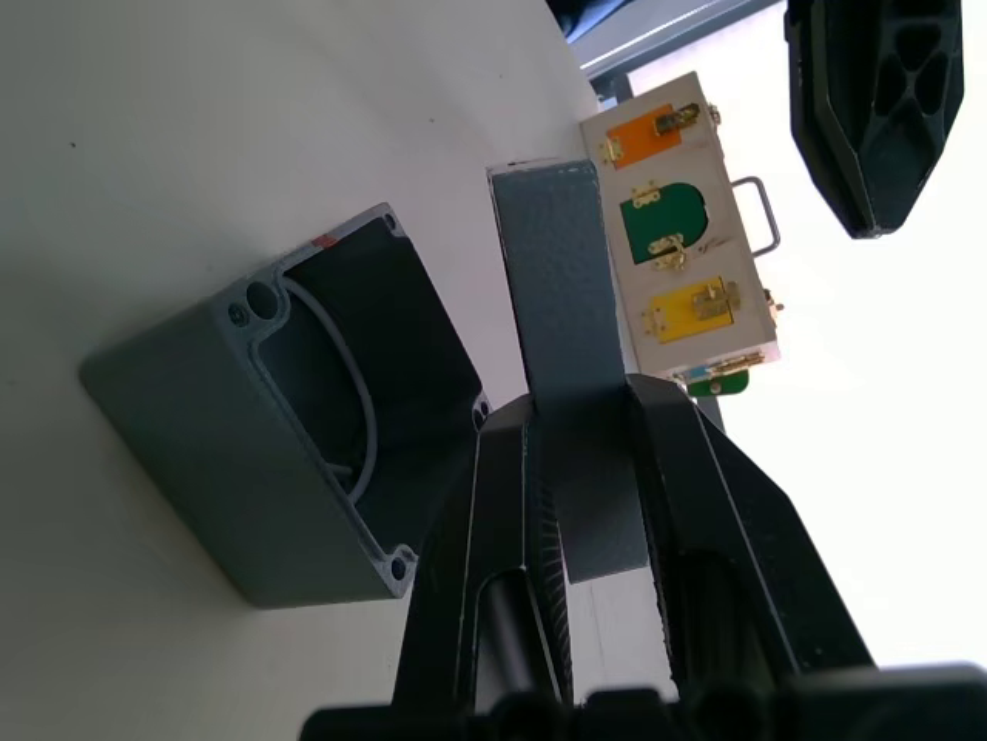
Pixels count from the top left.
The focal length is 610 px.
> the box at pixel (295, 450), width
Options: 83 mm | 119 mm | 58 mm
83 mm
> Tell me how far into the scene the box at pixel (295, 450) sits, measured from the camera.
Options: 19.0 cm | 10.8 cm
10.8 cm
